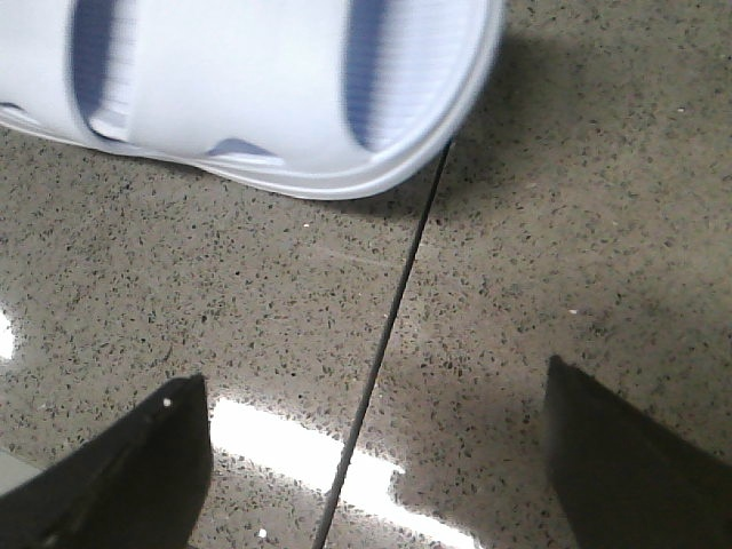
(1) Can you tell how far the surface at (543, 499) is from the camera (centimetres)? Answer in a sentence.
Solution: In this image, the depth of the surface at (543, 499) is roughly 22.5 centimeters.
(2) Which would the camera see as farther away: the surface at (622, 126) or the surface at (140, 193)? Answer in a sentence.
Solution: Of the pair the surface at (622, 126) and the surface at (140, 193), the one farther out is the surface at (140, 193).
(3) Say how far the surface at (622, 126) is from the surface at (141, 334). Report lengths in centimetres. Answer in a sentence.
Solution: The vector from the surface at (622, 126) to the surface at (141, 334) has a length of 25.5 centimeters.
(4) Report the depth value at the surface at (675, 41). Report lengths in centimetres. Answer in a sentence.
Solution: The image puts the surface at (675, 41) at a depth of 26.6 centimeters.
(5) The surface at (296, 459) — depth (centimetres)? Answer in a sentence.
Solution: The z-distance from the camera to the surface at (296, 459) is 25.3 centimeters.
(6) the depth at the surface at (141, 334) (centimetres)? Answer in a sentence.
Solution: The surface at (141, 334) lies at roughly 29.1 centimeters from the camera.
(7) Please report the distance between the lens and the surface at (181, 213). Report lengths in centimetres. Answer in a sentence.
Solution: The image puts the surface at (181, 213) at a depth of 30.7 centimeters.
